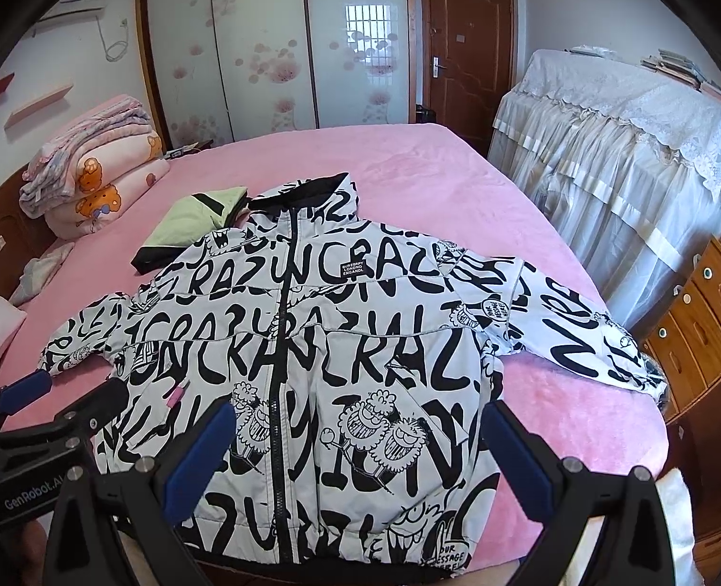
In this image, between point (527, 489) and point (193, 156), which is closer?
point (527, 489)

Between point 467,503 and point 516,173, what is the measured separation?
160.9 centimetres

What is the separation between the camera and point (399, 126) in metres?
1.343

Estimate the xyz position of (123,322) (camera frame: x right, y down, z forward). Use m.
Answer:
(-0.453, 0.044, 0.417)

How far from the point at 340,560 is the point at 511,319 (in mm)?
369

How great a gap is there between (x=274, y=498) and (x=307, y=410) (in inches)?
4.33

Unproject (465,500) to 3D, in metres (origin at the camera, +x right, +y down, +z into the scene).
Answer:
(0.109, 0.210, 0.227)

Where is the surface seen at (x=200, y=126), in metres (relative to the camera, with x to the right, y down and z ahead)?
(-1.294, -1.398, 1.827)

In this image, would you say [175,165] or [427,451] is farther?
[175,165]

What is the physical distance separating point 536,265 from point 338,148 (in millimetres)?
913

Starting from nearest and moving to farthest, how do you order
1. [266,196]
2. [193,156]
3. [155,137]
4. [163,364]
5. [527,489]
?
[527,489] < [163,364] < [266,196] < [155,137] < [193,156]

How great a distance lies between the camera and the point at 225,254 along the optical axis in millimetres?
535

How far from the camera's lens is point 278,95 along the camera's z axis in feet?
5.739

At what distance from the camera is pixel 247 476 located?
0.250 meters

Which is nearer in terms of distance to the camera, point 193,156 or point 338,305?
point 338,305

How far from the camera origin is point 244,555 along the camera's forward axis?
0.195 metres

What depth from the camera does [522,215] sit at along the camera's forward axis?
0.628 meters

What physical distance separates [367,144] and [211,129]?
1625mm

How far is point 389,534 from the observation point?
8.47 inches

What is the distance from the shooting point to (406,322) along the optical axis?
40.7 cm

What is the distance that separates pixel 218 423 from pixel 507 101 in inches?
82.55

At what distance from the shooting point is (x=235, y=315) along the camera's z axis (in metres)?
0.434

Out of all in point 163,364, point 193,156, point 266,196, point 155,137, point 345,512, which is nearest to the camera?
point 345,512
